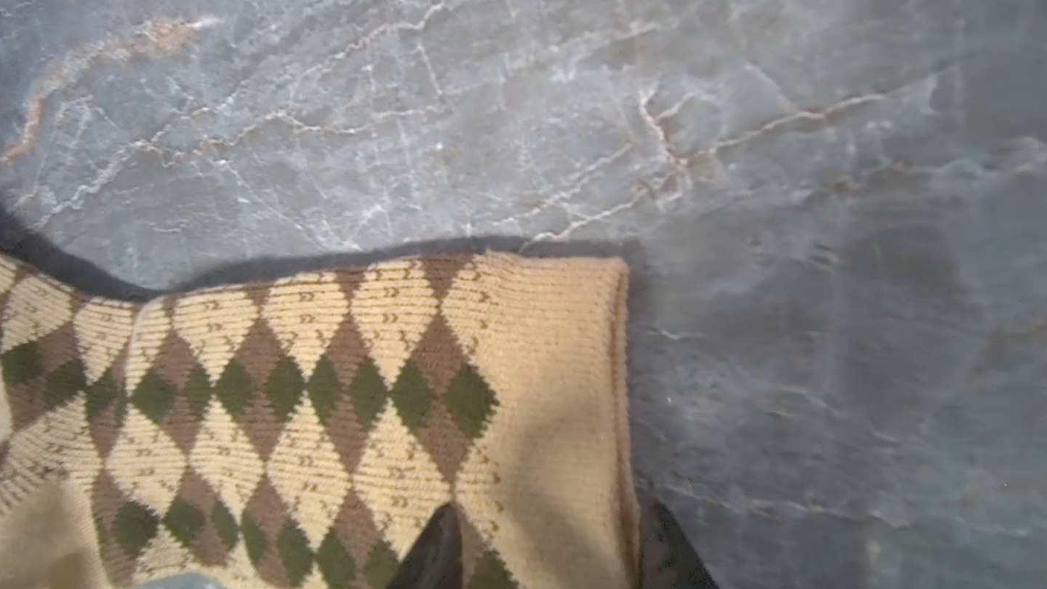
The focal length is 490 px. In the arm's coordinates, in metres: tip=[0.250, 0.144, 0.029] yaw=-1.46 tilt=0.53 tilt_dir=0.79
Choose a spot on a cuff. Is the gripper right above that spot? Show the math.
Cuff: at (562, 410)
Where the gripper would land: (563, 512)
Error right in the picture ≈ -0.001 m
Error up in the picture ≈ 0.020 m
Picture right, in the arm's axes = (cos(yaw), sin(yaw)) = (cos(-1.46), sin(-1.46)) = (0.111, -0.994)
Picture up, in the arm's axes = (-sin(yaw), cos(yaw)) = (0.994, 0.111)
Move = error right · picture right + error up · picture up = -0.001 · (0.111, -0.994) + 0.020 · (0.994, 0.111) = (0.020, 0.003) m
Target = tip + move = (0.250, 0.144) + (0.020, 0.003) = (0.270, 0.147) m
Length of the move = √(0.020² + 0.003²) = 0.02022 m
Lined up (within 0.02 m)? 0.02022 ≥ 0.02, so no
